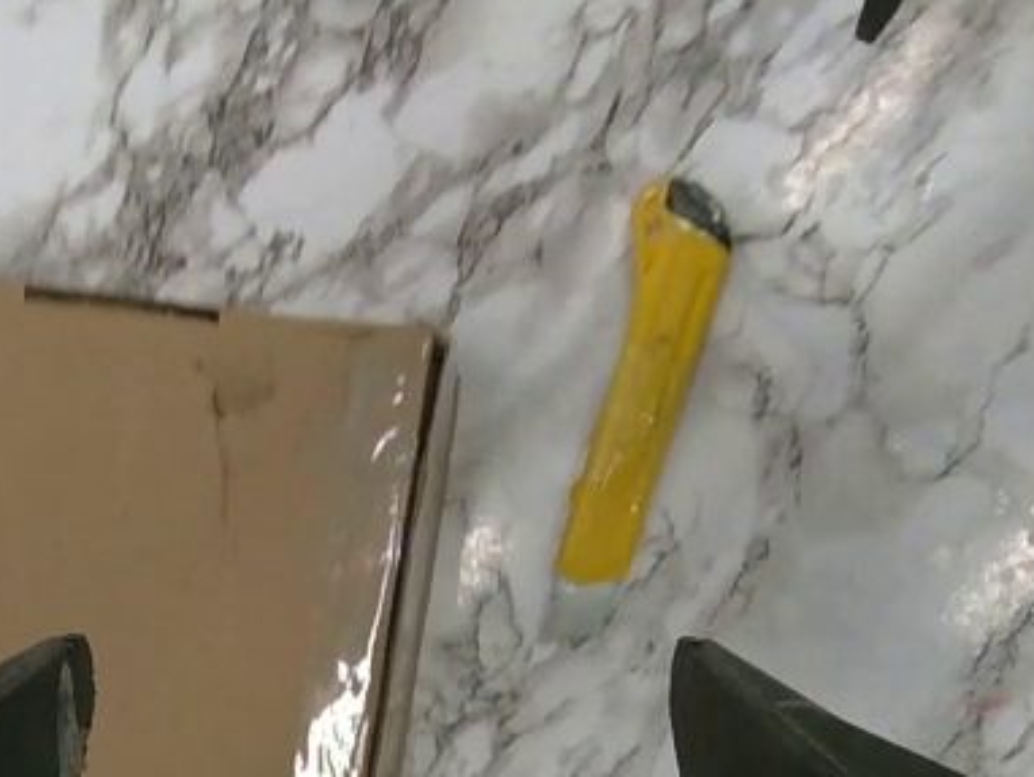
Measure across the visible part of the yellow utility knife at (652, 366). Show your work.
Real span ≈ 14.2 cm
Endpoints: (594, 631), (693, 184)
Span in pixels = √((693 - 594)² + (631 - 184)²) = 458 px
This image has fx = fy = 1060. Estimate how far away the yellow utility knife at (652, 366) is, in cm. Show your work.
Distance from the camera = focal length × real span / span in pixels = 1060 × 14.2 / 458 = 32.9 cm
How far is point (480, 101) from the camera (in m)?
0.351
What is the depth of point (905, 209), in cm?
32.9
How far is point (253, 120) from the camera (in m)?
0.362
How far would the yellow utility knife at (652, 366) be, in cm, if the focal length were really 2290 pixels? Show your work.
Distance from the camera = focal length × real span / span in pixels = 2290 × 14.2 / 458 = 71.0 cm
